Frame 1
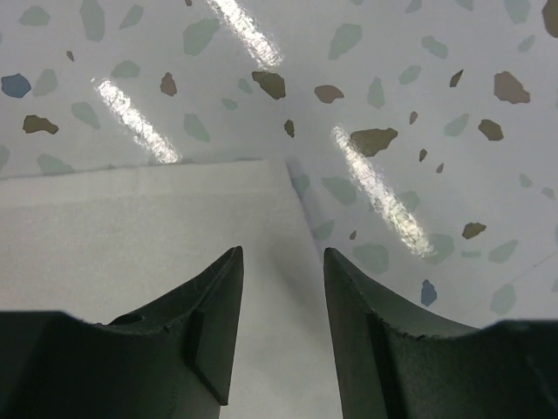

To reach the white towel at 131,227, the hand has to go left.
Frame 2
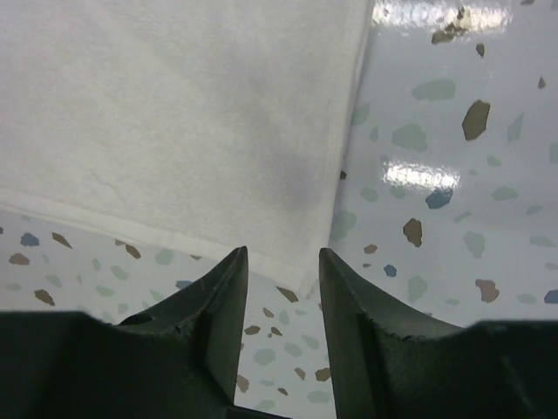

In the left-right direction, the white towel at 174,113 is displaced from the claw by 6.7 centimetres left.
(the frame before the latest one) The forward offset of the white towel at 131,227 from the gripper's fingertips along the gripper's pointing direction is 3.6 centimetres.
